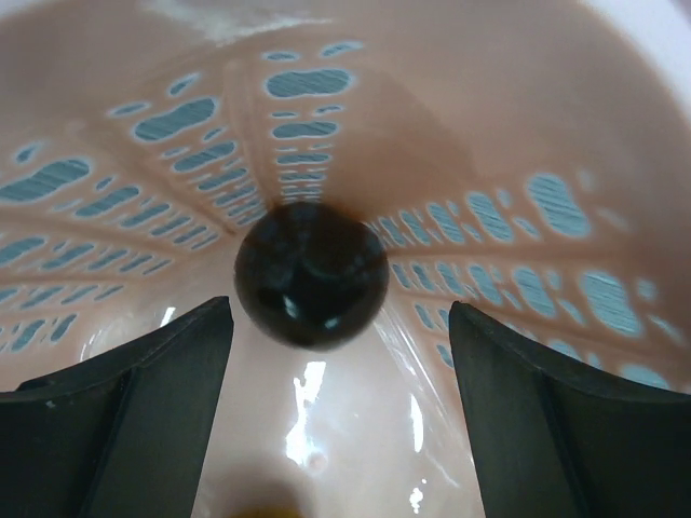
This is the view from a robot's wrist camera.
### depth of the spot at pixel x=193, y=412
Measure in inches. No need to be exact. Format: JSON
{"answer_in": 4}

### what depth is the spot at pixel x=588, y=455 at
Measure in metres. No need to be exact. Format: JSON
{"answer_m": 0.06}

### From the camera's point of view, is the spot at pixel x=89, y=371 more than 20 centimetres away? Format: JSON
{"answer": false}

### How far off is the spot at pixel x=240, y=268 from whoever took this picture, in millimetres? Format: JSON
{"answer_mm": 164}

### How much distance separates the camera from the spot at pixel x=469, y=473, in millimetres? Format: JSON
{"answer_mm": 225}

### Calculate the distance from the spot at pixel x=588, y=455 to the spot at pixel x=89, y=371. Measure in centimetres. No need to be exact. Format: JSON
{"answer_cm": 9}

